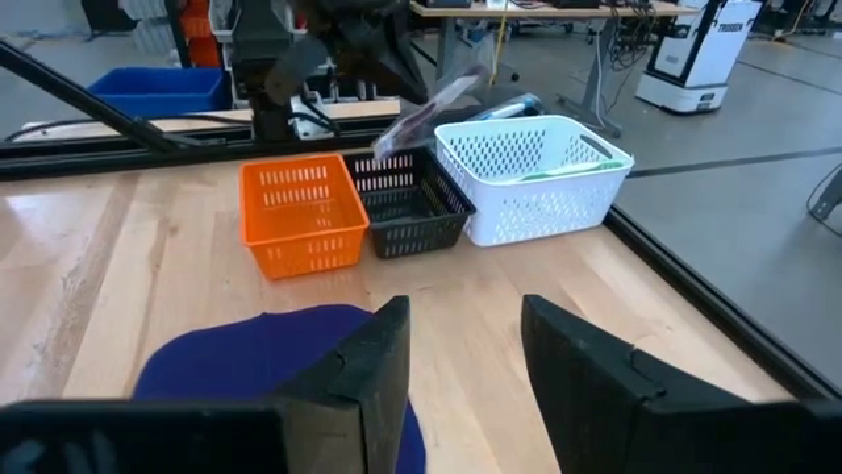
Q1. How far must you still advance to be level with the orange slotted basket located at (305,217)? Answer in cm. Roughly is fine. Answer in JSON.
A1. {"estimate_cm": 37}

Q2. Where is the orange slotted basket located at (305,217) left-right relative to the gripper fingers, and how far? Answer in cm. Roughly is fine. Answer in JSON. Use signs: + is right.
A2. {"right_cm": -15}

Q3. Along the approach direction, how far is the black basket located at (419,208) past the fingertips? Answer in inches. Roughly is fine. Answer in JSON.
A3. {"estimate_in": 16}

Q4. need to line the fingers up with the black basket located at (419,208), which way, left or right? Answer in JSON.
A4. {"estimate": "left"}

